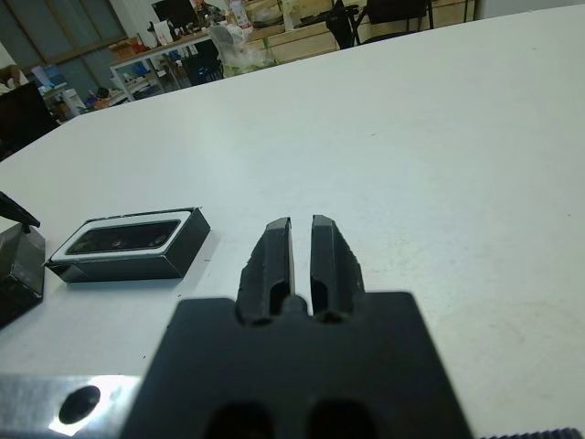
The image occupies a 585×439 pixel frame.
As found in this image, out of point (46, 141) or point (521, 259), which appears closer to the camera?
point (521, 259)

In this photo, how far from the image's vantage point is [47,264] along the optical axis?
0.632 ft

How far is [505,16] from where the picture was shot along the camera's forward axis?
0.449 metres

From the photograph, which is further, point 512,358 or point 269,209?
point 269,209

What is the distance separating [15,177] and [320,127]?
0.541 meters

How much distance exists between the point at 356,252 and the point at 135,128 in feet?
1.651

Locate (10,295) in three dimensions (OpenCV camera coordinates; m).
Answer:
(-0.204, 0.043, 0.183)

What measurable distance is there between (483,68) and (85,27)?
4.820 m

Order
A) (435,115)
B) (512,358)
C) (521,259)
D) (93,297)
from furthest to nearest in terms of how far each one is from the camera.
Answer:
(435,115), (93,297), (521,259), (512,358)

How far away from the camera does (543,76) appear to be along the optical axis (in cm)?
26.5

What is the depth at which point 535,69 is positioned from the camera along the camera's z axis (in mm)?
280

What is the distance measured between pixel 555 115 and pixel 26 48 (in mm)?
4500

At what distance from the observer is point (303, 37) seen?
1991 mm

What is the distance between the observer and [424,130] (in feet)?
0.796

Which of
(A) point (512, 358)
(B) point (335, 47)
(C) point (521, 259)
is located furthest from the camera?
(B) point (335, 47)

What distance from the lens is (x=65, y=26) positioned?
3.076 metres

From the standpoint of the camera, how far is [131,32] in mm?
3682

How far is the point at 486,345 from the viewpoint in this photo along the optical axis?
0.365 ft

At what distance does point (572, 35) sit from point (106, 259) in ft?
1.896

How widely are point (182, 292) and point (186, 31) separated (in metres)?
3.412

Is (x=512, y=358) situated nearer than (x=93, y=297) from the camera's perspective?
Yes

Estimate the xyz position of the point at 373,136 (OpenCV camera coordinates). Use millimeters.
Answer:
(67, -93, 256)

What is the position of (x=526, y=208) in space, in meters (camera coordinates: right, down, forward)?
(0.129, -0.016, 0.156)
